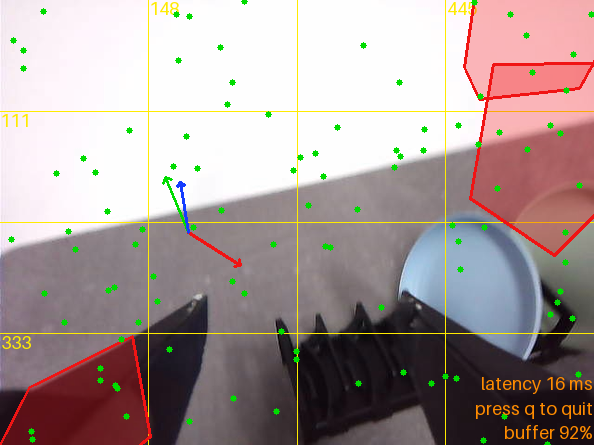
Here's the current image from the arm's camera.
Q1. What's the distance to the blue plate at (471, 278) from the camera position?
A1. Around 19.8 in.

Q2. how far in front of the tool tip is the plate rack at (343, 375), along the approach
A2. 10.0 in forward.

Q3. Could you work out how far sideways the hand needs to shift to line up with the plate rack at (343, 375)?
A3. 1.7 in to the right or so.

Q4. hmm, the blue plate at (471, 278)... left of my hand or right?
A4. Right!

